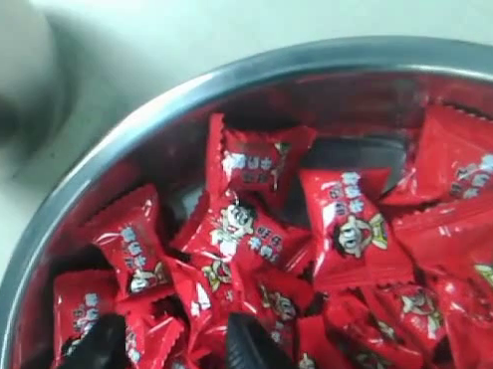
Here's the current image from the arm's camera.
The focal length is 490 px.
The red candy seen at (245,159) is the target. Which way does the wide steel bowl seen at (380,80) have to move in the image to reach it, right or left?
left
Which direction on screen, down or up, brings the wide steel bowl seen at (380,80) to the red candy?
down
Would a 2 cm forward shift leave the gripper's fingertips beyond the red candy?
no
